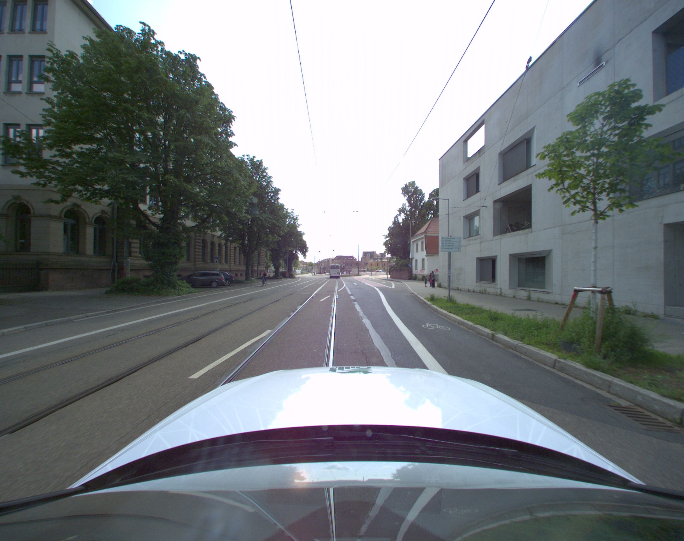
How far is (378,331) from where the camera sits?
6.56 m

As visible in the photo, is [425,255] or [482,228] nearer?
[482,228]

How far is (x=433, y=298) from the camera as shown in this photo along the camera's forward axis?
14.5 meters

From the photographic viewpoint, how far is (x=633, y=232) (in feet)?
30.2

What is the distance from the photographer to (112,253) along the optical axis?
20197 mm

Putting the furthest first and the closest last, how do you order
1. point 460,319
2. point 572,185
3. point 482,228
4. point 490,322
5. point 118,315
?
point 482,228, point 118,315, point 460,319, point 490,322, point 572,185

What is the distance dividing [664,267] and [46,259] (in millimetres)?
29980

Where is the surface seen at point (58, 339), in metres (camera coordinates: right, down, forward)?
(-6.68, 1.61, 5.93)

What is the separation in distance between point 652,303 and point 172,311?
17207 mm

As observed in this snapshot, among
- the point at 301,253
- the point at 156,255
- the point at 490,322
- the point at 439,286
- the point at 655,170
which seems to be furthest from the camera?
the point at 301,253

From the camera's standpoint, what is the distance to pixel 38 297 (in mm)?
13199

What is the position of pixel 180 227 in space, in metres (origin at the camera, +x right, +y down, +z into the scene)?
(-11.77, -2.87, 18.14)

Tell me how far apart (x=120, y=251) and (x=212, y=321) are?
19.1m

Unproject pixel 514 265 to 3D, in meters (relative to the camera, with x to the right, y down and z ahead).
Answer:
(10.48, -0.19, 15.94)

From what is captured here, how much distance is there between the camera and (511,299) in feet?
46.8

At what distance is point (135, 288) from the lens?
15.7 m

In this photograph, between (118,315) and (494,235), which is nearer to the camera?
(118,315)

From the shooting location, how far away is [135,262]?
21.5 metres

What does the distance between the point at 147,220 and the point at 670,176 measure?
89.5 ft

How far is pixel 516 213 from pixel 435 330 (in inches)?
605

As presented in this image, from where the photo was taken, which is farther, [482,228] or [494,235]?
[482,228]

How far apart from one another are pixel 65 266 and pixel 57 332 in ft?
47.4

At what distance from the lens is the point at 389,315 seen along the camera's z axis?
936 cm
